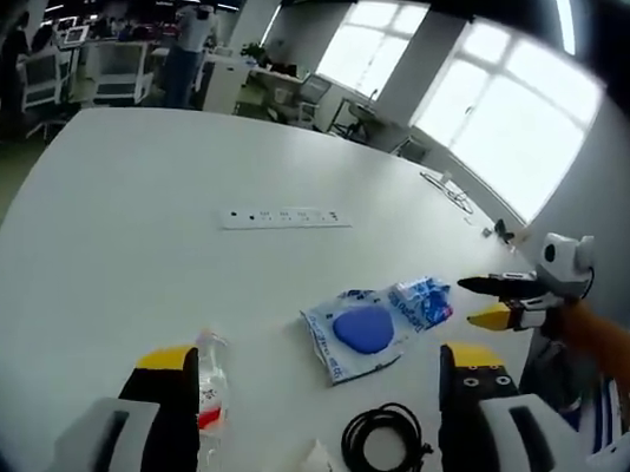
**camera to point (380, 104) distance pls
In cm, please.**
About 284.3cm

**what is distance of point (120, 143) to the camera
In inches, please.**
About 17.0in

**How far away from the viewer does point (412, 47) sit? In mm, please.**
About 2315mm

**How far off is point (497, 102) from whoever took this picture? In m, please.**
About 1.720m

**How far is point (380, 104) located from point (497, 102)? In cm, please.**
About 153.2cm

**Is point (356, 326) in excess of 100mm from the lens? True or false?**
True

